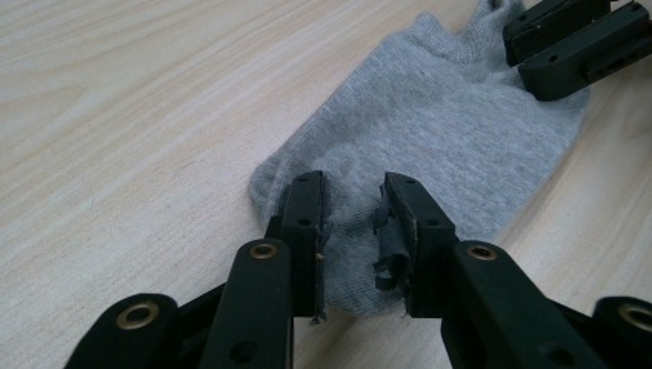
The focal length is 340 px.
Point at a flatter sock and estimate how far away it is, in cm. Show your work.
Position in the image: (432, 117)
Endpoints: (357, 68), (491, 239)
Apparent size = √((491 − 357)² + (239 − 68)²) = 217 px
Physical size ≈ 8.3 cm
Distance = focal length × physical size / apparent size = 340 × 8.3 / 217 = 13.0 cm
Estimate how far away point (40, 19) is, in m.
0.153
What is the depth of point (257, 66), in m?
0.151
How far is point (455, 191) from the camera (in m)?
0.112
